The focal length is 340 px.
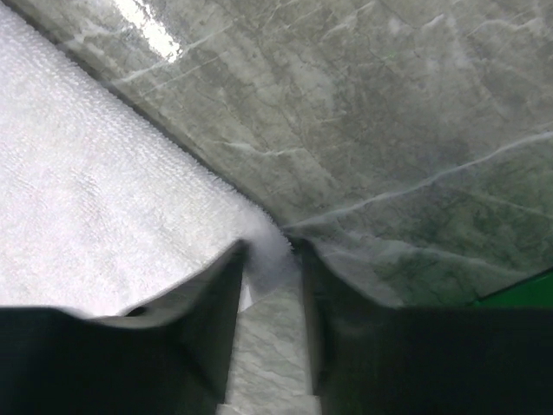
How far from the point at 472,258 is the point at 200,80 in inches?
5.12

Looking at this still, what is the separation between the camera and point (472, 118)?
0.371ft

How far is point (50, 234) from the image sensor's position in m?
0.159

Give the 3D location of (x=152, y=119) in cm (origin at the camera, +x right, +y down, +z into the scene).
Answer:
(-4.7, -3.3, 12.8)

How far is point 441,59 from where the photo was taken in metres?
0.105

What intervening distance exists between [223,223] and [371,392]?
0.377ft

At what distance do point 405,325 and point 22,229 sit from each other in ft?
0.596

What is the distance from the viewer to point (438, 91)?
110 millimetres

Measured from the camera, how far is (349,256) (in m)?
0.150

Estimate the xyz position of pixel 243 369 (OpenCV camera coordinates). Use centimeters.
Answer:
(-2.0, 9.7, 20.4)

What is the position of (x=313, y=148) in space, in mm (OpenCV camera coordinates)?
(14, -22, 126)

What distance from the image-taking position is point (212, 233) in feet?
0.487

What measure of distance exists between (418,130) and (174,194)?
0.317ft

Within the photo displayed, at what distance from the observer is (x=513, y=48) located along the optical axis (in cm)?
10.1

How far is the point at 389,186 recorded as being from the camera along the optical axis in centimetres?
13.0

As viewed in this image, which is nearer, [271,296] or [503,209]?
[503,209]

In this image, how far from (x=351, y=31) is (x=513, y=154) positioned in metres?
0.071

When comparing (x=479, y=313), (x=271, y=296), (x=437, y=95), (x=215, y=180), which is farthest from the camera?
(x=271, y=296)

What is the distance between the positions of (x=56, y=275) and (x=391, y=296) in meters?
0.166

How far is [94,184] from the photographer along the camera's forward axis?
0.470 feet

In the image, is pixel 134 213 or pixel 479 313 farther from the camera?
pixel 134 213

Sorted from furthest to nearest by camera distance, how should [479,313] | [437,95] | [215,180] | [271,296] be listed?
[271,296]
[215,180]
[437,95]
[479,313]

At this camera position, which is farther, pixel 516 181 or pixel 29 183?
pixel 29 183
